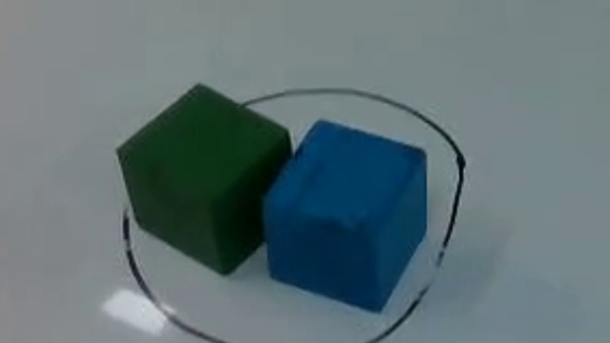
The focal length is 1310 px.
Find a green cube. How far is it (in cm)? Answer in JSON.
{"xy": [201, 167], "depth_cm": 51.1}
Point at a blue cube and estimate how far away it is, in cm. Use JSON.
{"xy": [350, 199], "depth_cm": 49.5}
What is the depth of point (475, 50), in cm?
64.6
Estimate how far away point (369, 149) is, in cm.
51.6
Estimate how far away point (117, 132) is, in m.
0.599
